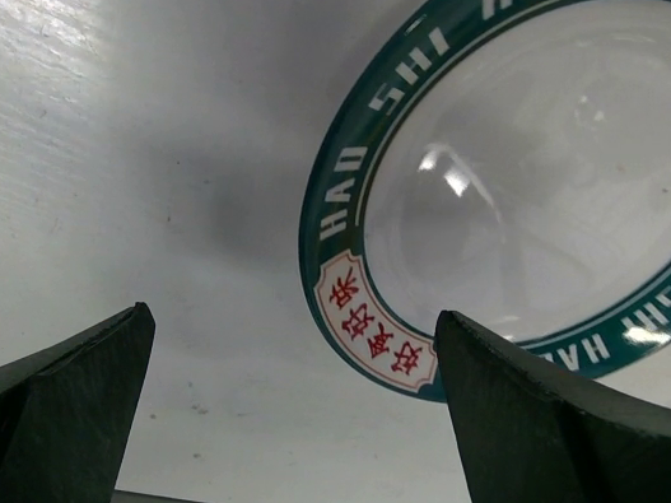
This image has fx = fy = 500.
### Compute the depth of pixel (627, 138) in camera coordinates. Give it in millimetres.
Depth: 191 millimetres.

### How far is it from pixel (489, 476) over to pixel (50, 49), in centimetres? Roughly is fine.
It comes to 16 centimetres.

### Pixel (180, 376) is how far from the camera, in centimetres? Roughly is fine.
Its depth is about 23 centimetres.

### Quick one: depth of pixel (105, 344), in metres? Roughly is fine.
0.11 metres or so.

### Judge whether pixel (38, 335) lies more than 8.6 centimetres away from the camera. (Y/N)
Y.

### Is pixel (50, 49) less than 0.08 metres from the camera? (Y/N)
N.

